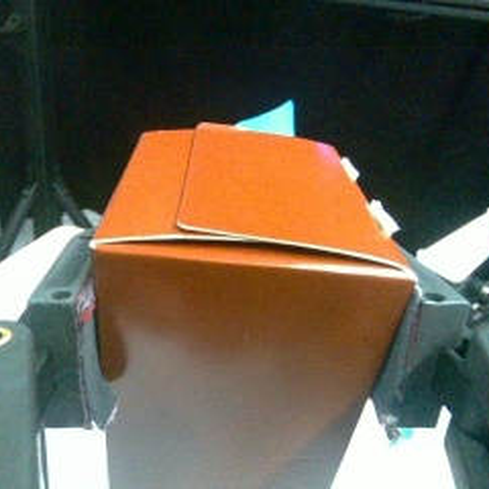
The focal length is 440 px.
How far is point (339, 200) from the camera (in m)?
0.09
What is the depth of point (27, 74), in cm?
136.2
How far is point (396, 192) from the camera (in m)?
1.16
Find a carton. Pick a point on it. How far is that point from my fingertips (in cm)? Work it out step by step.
Where the fingertips would meet: pixel (225, 270), depth ≈ 11.2 cm
Carton: pixel (255, 278), depth ≈ 7.4 cm
Ahead = object depth - fingertip depth = 7.4 - 11.2 = -3.8 cm
Right of the fingertips ≈ 0.1 cm
Down from the fingertips ≈ -0.1 cm
Total distance = sqrt(ahead^2 + right^2 + down^2) = sqrt((-3.8)^2 + 0.1^2 + (-0.1)^2) = 3.8 cm
